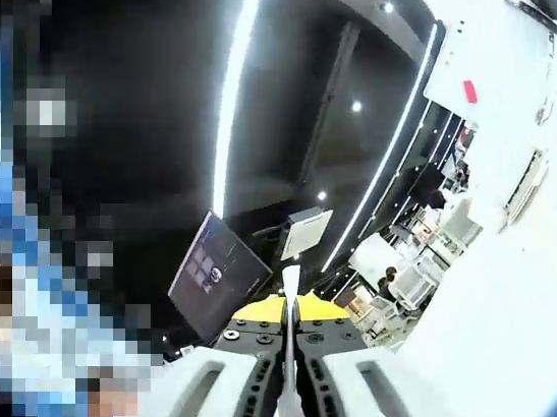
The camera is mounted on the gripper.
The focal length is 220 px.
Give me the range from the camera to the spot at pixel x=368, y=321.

From the lens, the spot at pixel x=368, y=321 is about 3822 millimeters away.

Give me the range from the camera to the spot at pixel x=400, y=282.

From the lens, the spot at pixel x=400, y=282 is about 2610 millimeters away.

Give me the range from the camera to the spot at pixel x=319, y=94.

From the lens, the spot at pixel x=319, y=94 is about 2447 millimeters away.

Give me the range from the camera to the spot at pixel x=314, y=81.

From the lens, the spot at pixel x=314, y=81 is about 2296 millimeters away.

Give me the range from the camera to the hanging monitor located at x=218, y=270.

From the lens, the hanging monitor located at x=218, y=270 is about 825 millimeters away.

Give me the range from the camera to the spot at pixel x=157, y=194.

From the lens, the spot at pixel x=157, y=194 is about 2108 millimeters away.

